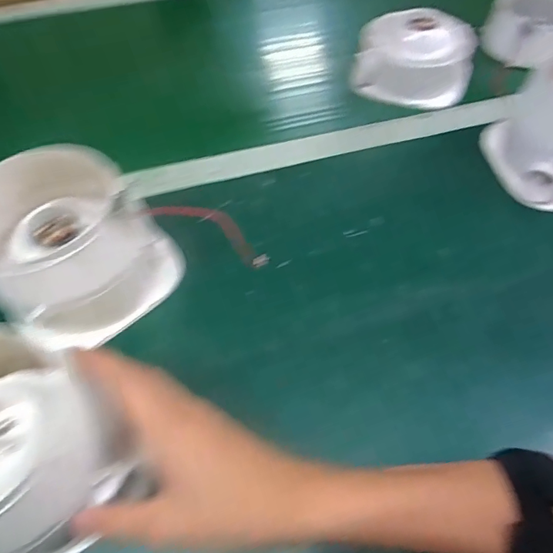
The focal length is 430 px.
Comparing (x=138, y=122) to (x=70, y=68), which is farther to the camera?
(x=138, y=122)

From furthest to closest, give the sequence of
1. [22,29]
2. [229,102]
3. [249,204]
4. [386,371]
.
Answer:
[229,102]
[22,29]
[249,204]
[386,371]

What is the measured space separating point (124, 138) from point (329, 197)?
49.2 centimetres

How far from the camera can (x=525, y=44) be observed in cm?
53.7

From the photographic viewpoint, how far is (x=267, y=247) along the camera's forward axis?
407 millimetres

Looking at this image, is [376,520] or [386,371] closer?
[376,520]

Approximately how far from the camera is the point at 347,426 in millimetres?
325

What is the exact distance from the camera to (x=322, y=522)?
228mm

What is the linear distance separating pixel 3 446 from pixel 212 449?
124 mm

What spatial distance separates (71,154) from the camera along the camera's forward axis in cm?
37.1

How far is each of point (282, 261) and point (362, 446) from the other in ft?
0.564

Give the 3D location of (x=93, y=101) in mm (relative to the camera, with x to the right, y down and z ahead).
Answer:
(-296, -286, 740)

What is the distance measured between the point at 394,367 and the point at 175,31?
681 mm

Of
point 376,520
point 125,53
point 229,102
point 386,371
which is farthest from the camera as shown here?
point 229,102

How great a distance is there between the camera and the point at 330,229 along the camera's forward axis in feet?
1.367

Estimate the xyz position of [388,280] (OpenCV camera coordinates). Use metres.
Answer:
(0.104, 0.003, 0.385)

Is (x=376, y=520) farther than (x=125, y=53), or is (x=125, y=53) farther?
(x=125, y=53)

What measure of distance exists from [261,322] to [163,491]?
0.153 meters

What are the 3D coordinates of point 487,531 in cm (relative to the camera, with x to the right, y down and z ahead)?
(10.9, 13.1, 21.1)

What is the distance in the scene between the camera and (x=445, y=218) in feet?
1.354

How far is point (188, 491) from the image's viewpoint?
9.77 inches

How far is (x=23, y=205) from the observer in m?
0.354

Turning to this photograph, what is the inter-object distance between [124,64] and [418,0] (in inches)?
28.50
